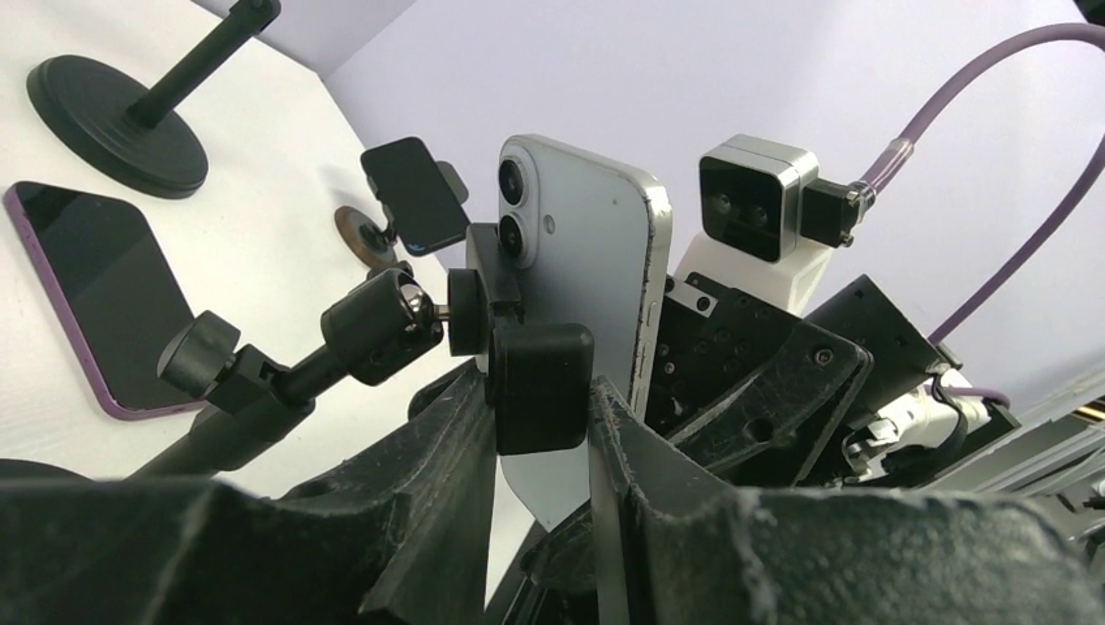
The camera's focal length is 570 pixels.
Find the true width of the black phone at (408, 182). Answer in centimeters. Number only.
7.0

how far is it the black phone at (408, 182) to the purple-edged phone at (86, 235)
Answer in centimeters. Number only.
33.3

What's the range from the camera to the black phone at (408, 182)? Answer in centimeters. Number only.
61.7

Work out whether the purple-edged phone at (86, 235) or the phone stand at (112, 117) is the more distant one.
phone stand

